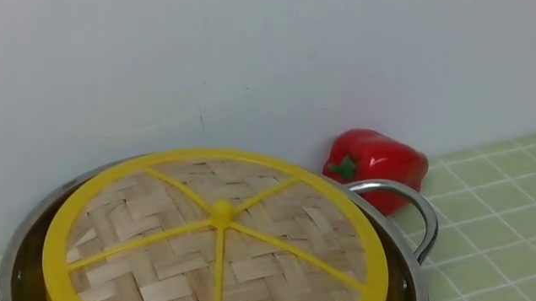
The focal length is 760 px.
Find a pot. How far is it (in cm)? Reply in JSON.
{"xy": [18, 286], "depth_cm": 47.8}
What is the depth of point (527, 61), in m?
0.726
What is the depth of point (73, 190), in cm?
54.6
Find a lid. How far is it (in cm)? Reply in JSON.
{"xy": [203, 231], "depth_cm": 46.8}
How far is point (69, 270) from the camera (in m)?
0.454
